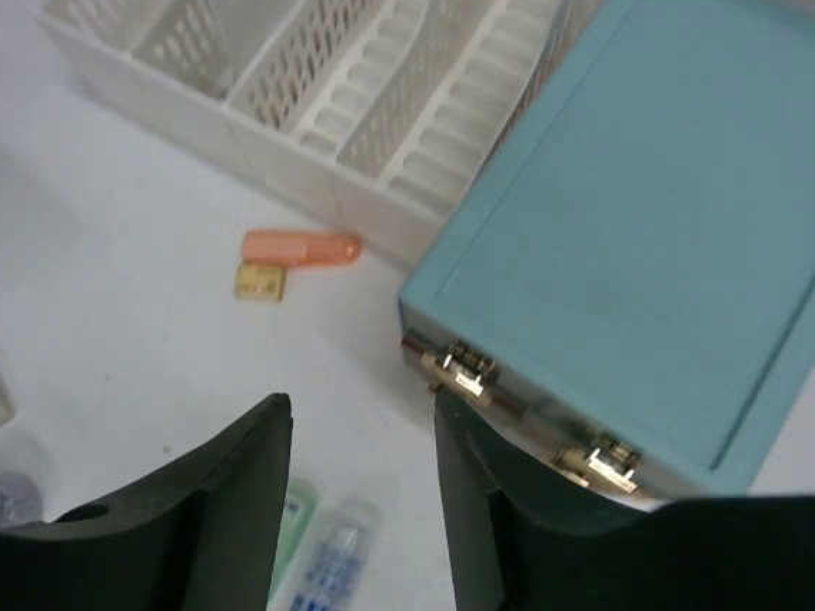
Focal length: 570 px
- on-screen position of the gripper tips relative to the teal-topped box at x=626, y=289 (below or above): Below.
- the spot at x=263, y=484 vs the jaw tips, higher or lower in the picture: Lower.
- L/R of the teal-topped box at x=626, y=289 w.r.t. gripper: Right.
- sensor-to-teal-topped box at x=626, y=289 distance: 245 millimeters.
